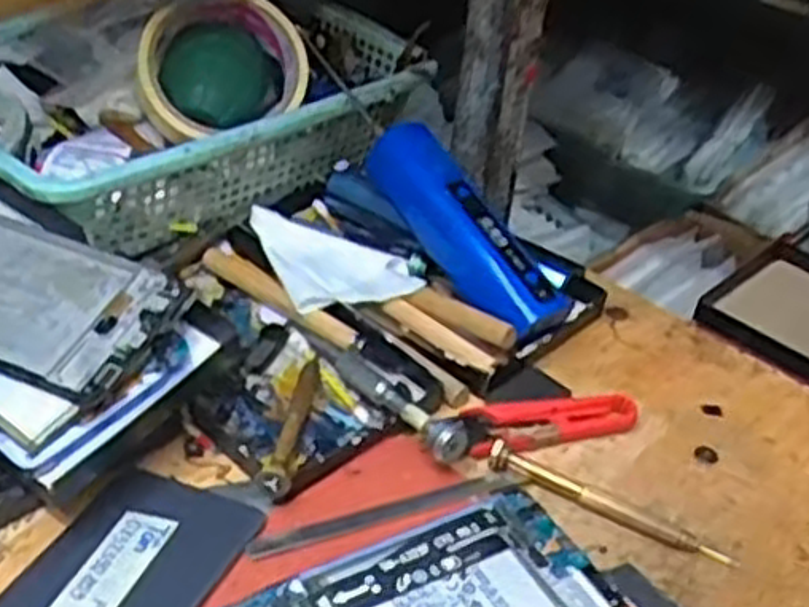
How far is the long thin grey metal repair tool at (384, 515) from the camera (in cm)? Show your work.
Edge pixels: (245, 551), (518, 476)
Actual size parallel to the image plane ≈ 11.8 cm
Apparent size = sqrt((518 - 245)^2 + (551 - 476)^2) = 283 px
Focal length ≈ 1040 px
Depth = focal length * actual size / apparent size = 1040 * 11.8 / 283 = 43.4 cm
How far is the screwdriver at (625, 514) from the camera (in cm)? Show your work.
Edge pixels: (490, 447), (729, 566)
Actual size parallel to the image plane ≈ 11.4 cm
Apparent size = sqrt((729 - 490)^2 + (566 - 447)^2) = 267 px
Depth = focal length * actual size / apparent size = 1040 * 11.4 / 267 = 44.4 cm
